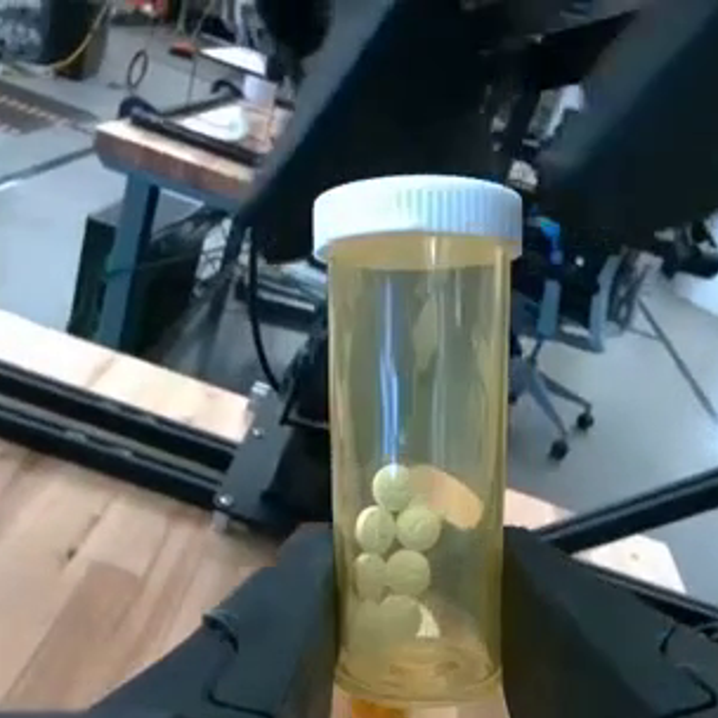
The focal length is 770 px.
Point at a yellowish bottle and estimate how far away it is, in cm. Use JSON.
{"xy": [416, 235], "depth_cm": 9.3}
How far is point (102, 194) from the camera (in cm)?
359.4
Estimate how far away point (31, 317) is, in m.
2.396
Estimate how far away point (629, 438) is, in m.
2.994
